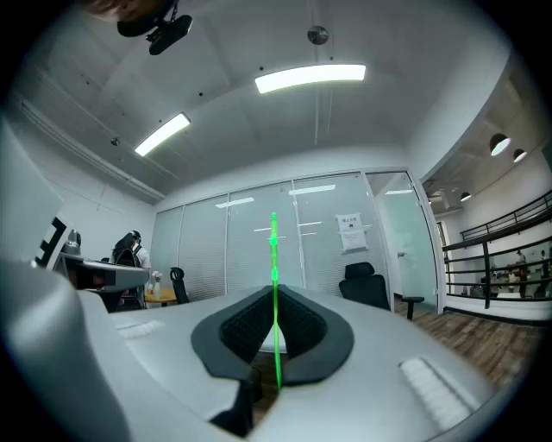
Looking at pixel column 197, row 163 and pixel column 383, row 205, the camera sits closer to pixel column 383, row 205.
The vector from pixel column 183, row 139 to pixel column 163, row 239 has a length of 231 cm.
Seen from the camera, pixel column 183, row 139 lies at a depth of 231 cm.
